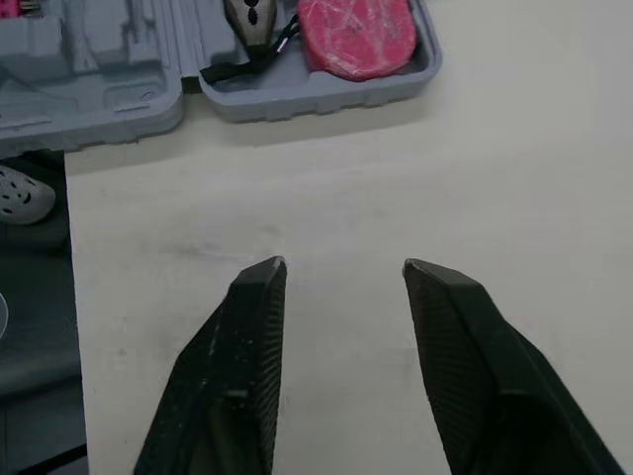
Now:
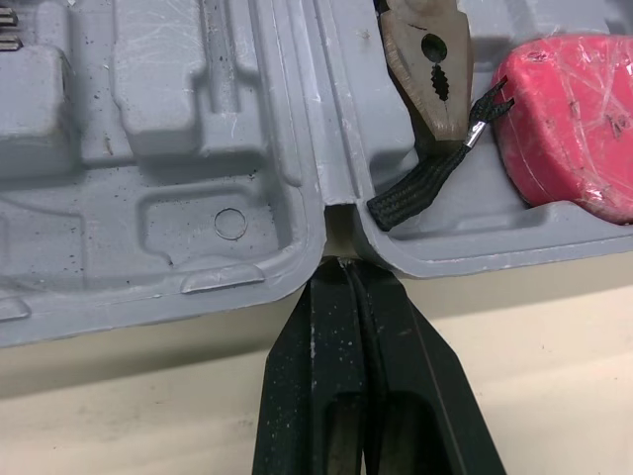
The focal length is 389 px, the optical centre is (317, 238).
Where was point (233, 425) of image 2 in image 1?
[299, 187]
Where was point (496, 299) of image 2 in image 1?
[438, 132]
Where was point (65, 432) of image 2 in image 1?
[222, 189]
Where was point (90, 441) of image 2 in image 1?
[233, 193]
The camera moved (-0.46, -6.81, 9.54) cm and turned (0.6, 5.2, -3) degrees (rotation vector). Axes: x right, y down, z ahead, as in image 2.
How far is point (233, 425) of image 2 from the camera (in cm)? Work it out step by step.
Match in image 1: (299, 187)
Lens distortion: small
With the camera's turn undone = (299, 187) rotated by (-0.6, -5.2, 3) degrees = (266, 189)
Parallax in y = 189 − 425 = -236 px
Pixels from centre = 189 − 238 = -49 px
Depth = (focal length × move down − pixels from centre × move ahead) / parallax = (389 × (-6.81) − (-49) × 9.54) / (-236) = (-2649.09 − (-467.46)) / (-236) = -2181.63 / (-236) = 9.2 cm
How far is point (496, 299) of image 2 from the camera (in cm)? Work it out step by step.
Match in image 1: (438, 132)
Lens distortion: small
With the camera's turn undone = (438, 132) rotated by (-0.6, -5.2, 3) degrees = (405, 144)
Parallax in y = 144 − 299 = -155 px
Pixels from centre = 144 − 238 = -94 px
Depth = (focal length × move down − pixels from centre × move ahead) / parallax = (389 × (-6.81) − (-94) × 9.54) / (-155) = (-2649.09 − (-896.76)) / (-155) = -1752.33 / (-155) = 11.3 cm
